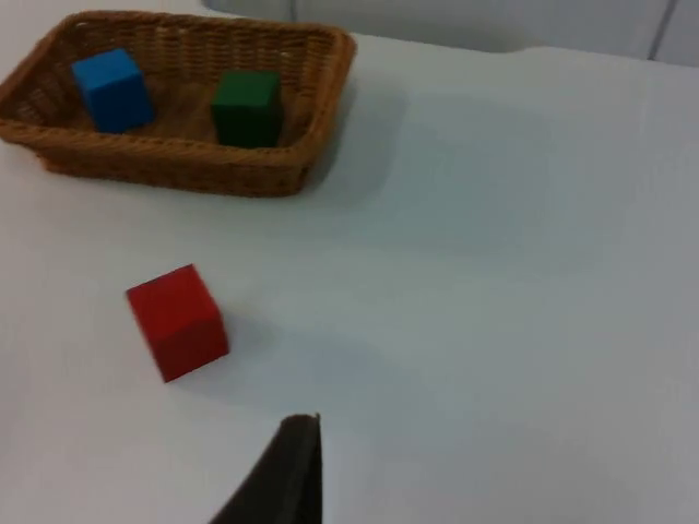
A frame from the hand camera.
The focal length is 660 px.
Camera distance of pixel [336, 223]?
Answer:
The distance between the lens and pixel [336, 223] is 550 mm.
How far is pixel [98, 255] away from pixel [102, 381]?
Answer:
A straight line from pixel [98, 255] to pixel [102, 381] would be 121 mm long.
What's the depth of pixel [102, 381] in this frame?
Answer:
The estimated depth of pixel [102, 381] from the camera is 455 mm.
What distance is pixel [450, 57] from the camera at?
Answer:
The distance between the lens and pixel [450, 57] is 709 mm.
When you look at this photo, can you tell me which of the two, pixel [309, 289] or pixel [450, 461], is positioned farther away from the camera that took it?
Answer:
Of pixel [309, 289] and pixel [450, 461], the camera is farther from pixel [309, 289].
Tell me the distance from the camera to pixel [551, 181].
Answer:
The distance from the camera to pixel [551, 181] comes out to 577 mm.
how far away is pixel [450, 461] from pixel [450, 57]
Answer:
The distance separating pixel [450, 57] and pixel [450, 461] is roughly 461 mm.
